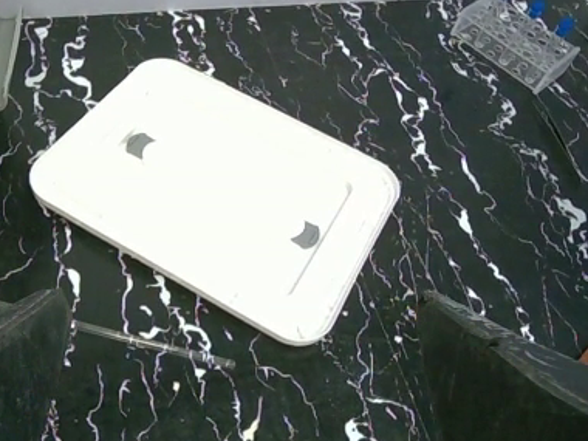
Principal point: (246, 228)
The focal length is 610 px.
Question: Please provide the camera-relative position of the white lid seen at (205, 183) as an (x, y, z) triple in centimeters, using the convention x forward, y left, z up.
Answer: (56.3, 3.9, 4.2)

